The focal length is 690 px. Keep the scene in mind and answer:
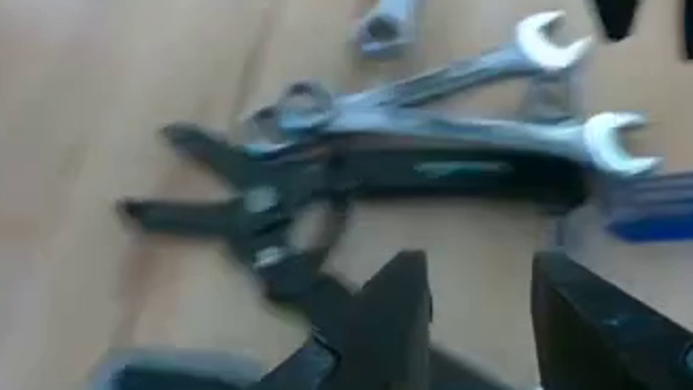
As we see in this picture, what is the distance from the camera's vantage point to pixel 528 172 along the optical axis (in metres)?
0.24

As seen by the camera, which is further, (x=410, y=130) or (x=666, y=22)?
(x=666, y=22)

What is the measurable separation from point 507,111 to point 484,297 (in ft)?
0.25

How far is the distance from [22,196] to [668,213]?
0.745 feet

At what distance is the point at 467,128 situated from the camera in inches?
9.77

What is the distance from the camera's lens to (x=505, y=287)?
232 mm

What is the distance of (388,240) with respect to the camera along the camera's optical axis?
9.55 inches

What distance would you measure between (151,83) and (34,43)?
0.05m

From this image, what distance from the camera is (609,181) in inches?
9.24

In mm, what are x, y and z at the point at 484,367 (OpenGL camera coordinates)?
(45, -56, -221)

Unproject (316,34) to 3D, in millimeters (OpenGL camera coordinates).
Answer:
(-12, 66, -283)

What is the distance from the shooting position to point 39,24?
294 mm

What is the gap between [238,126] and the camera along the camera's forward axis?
0.27 metres

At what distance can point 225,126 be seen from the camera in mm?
267

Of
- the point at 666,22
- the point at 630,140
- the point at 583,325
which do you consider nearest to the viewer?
the point at 583,325

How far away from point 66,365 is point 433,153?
13.8 centimetres

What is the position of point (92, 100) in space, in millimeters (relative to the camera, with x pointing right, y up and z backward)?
(-97, 37, -275)

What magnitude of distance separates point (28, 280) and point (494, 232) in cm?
16.0

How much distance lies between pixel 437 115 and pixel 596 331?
187 millimetres

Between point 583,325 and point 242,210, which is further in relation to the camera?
point 242,210

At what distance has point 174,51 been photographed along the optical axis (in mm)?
283

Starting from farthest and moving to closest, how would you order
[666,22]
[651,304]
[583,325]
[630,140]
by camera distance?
1. [666,22]
2. [630,140]
3. [651,304]
4. [583,325]

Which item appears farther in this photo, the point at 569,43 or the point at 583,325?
the point at 569,43
